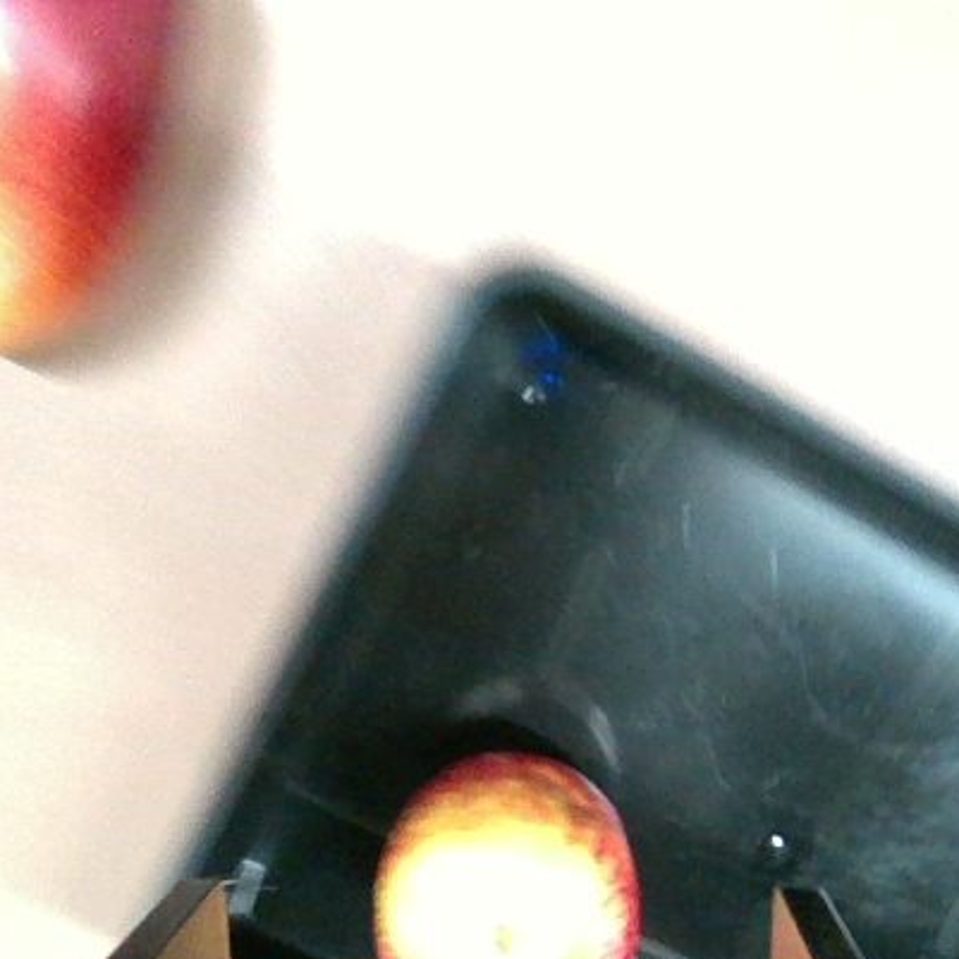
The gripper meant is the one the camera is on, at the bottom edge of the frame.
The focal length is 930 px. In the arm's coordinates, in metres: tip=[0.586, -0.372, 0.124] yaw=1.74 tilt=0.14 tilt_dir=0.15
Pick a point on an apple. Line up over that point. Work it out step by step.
Apple: at (505, 886)
Spot straight below the gripper: (525, 693)
Offset right in the picture ≈ -0.004 m
Offset up in the picture ≈ -0.027 m
Picture right, in the arm's axes = (cos(yaw), sin(yaw)) = (cos(1.74), sin(1.74)) = (-0.168, 0.986)
Picture up, in the arm's axes = (-sin(yaw), cos(yaw)) = (-0.986, -0.168)
Move = offset right * picture right + offset up * picture up = -0.004 * (-0.168, 0.986) + (-0.027) * (-0.986, -0.168) = (0.027, 0.001) m
Goal = tip + move = (0.586, -0.372) + (0.027, 0.001) = (0.613, -0.371) m
Length of the move = sqrt(0.027^2 + 0.001^2) = 0.027 m
Lined up to begin with (within 0.02 m)? 0.027 >= 0.02, so no
